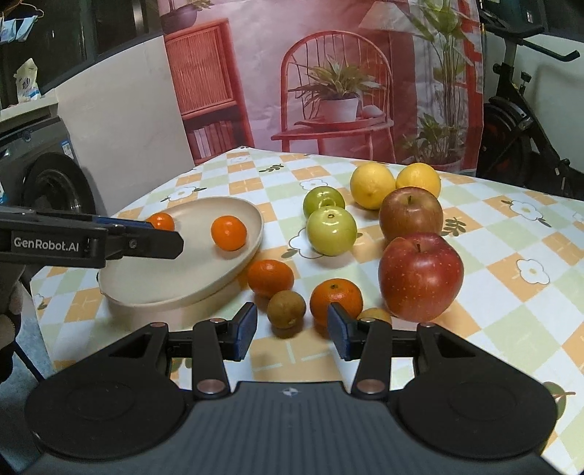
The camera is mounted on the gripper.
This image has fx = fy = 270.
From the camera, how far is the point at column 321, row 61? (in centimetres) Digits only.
75.8
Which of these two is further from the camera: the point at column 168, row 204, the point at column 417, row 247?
point at column 168, row 204
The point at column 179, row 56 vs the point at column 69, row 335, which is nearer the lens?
point at column 69, row 335
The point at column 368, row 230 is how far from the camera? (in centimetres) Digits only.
29.0
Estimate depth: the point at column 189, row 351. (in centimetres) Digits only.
8.7
